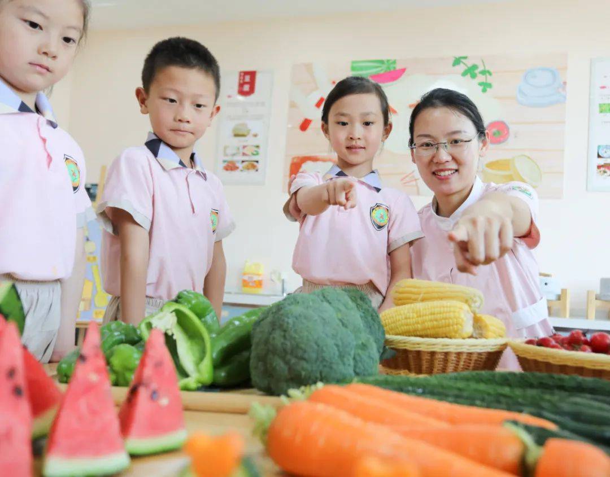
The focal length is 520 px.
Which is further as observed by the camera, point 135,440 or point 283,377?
point 283,377

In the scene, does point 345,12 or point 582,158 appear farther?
point 345,12

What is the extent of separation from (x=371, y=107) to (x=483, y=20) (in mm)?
2697

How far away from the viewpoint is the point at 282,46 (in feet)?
14.0

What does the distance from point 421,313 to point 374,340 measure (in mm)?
176

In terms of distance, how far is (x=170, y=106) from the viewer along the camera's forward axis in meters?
1.52

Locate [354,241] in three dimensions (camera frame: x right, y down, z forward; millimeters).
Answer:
(154, 9, 1609)

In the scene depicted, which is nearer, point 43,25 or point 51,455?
point 51,455

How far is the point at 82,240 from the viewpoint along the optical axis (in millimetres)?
1380

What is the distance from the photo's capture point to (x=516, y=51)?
12.1 ft

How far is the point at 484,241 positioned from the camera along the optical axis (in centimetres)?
81

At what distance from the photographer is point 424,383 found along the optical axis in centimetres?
66

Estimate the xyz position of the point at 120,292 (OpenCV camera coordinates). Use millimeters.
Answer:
(-523, 154, 1483)

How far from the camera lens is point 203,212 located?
5.36 feet

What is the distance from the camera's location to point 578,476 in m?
0.38

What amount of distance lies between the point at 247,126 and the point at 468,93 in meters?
1.72

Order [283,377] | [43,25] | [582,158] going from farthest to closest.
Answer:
[582,158]
[43,25]
[283,377]

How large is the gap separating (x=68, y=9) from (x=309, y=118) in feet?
9.78

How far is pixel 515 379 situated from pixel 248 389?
410mm

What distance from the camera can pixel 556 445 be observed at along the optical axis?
40cm

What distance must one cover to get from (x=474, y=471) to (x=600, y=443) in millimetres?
151

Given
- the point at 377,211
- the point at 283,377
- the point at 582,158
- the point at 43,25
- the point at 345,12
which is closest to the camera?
the point at 283,377

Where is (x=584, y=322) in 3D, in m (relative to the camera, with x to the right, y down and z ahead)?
(1.55, 0.47, 2.90)
